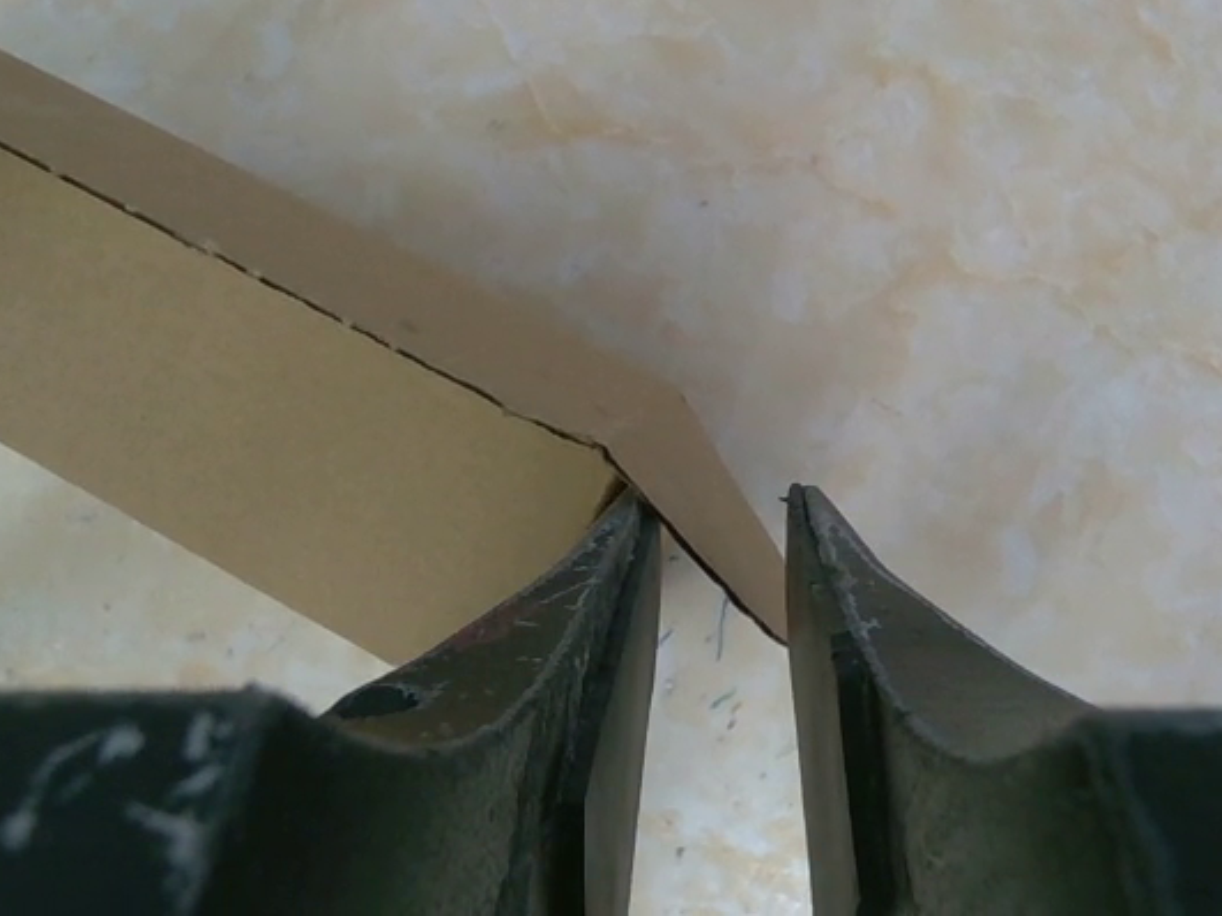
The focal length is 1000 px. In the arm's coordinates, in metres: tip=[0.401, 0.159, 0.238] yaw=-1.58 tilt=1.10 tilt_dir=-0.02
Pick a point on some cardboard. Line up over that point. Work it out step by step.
Cardboard: at (323, 408)
Going straight down, the gripper lands at: (707, 564)
Offset right in the image ≈ -0.071 m
Offset up in the image ≈ 0.019 m
Image right, in the arm's axes = (cos(yaw), sin(yaw)) = (cos(-1.58), sin(-1.58)) = (-0.009, -1.000)
Image up, in the arm's axes = (-sin(yaw), cos(yaw)) = (1.000, -0.009)
Move = offset right · image right + offset up · image up = -0.071 · (-0.009, -1.000) + 0.019 · (1.000, -0.009) = (0.020, 0.071) m
New position = tip + move = (0.401, 0.159) + (0.020, 0.071) = (0.421, 0.230) m
Length of the move = √(0.020² + 0.071²) = 0.074 m
Already lined up (within 0.02 m)? 0.074 ≥ 0.02, so no
